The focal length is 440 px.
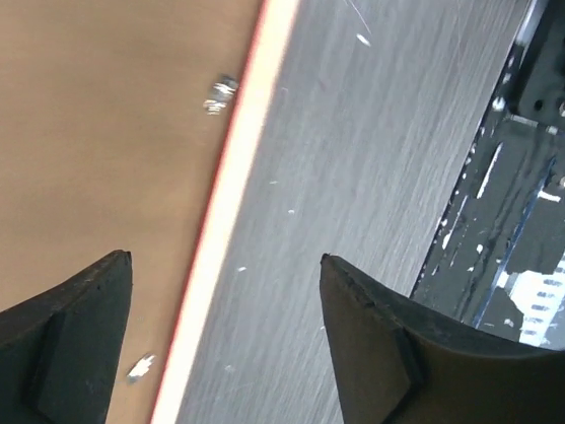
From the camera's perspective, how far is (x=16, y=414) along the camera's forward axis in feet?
0.21

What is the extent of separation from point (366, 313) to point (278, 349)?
0.761 feet

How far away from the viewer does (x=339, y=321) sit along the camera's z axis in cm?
12.2

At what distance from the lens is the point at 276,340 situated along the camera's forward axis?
314mm

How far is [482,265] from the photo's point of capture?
1.103ft

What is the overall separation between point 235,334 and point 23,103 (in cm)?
19.6

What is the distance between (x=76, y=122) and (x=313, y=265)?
0.573ft

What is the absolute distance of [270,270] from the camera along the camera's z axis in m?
0.29

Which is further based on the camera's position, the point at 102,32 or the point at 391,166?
the point at 391,166

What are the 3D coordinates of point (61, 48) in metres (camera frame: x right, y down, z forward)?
(-0.116, -0.086, 0.215)

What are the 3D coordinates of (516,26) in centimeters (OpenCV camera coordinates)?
(14.3, -11.4, 28.4)

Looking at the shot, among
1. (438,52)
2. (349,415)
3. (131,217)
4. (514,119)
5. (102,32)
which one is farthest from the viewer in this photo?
(514,119)

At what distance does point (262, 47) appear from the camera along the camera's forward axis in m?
0.24

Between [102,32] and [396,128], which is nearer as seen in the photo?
[102,32]

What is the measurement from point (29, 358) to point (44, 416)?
14mm

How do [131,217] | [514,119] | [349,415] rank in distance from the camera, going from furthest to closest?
[514,119] > [131,217] > [349,415]

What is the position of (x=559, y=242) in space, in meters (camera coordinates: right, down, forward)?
(0.203, 0.023, 0.347)

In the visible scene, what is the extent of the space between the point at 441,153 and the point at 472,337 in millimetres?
239

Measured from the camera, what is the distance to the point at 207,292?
11.06 inches

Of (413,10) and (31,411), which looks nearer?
(31,411)

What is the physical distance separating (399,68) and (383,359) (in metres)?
0.22

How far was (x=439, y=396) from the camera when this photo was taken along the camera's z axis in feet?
0.22

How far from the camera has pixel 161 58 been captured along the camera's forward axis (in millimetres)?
231
